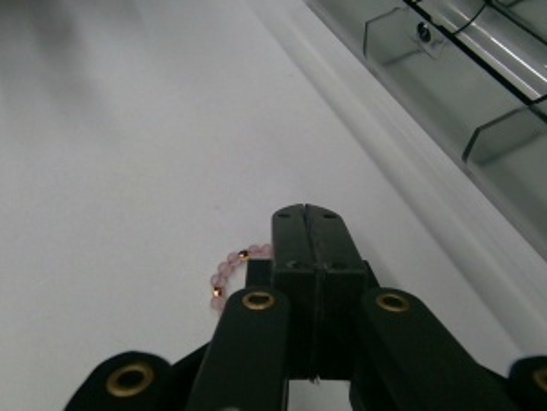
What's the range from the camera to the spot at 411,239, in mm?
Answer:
131mm
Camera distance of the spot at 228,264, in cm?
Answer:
13.3cm
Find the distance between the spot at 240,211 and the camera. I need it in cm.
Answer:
14.3cm
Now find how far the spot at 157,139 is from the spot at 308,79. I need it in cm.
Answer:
7.0cm
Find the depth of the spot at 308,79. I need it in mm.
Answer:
172mm
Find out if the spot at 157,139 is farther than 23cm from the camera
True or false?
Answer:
false
